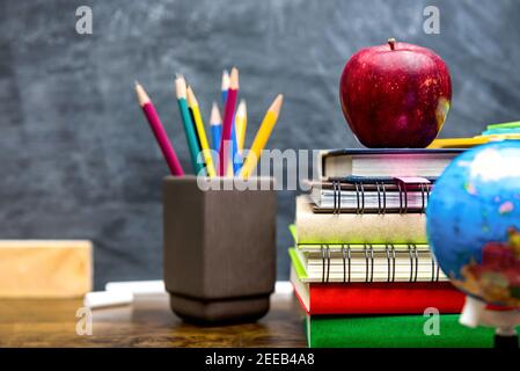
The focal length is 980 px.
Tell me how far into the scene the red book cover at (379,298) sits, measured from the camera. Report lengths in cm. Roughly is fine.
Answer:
Close to 64 cm.
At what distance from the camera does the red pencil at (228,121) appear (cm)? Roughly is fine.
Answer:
About 75 cm.
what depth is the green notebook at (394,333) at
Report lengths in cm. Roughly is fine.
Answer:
64 cm, roughly.
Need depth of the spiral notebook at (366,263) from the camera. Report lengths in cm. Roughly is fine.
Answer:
That's 64 cm.
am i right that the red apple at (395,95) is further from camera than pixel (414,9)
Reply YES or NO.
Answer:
NO
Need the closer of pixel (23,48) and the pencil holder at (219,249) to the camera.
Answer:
The pencil holder at (219,249) is nearer.
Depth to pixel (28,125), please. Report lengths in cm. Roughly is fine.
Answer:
Roughly 89 cm.
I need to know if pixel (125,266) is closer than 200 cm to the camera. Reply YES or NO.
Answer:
YES
